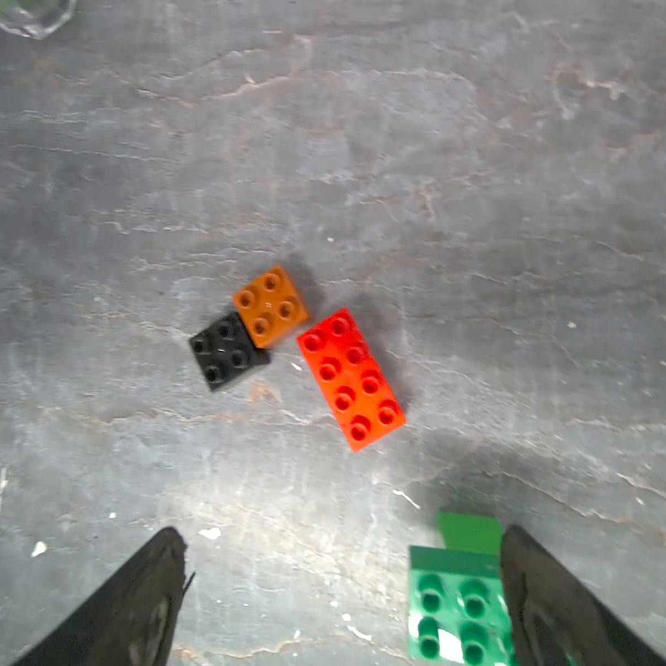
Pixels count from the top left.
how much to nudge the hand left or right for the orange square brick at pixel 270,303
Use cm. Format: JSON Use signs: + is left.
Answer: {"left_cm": 4.0}
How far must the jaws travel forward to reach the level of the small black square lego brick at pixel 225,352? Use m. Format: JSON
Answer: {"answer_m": 0.114}
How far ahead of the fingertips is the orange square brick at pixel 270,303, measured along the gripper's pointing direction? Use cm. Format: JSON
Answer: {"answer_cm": 12.3}
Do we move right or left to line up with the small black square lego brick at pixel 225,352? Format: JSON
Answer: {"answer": "left"}
